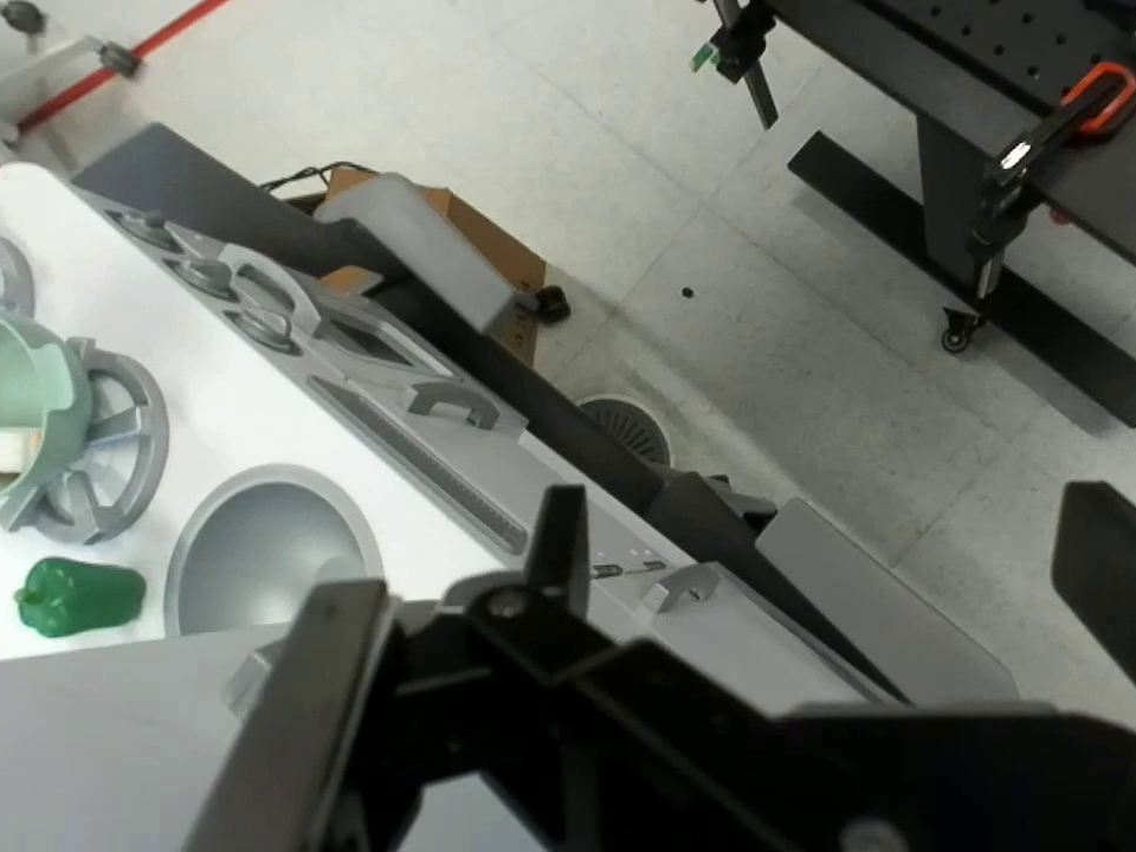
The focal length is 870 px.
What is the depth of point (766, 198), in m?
1.408
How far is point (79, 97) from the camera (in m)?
1.887
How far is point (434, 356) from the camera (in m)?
0.901
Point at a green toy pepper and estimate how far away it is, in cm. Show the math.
Location: (79, 595)
Endpoints: (73, 634), (84, 562)
Size in the image = sqrt((84 - 73)**2 + (634 - 562)**2) = 73 px
Physical size ~ 4.1 cm
Distance = focal length * physical size / size in the image = 870 * 4.1 / 73 = 48.9 cm
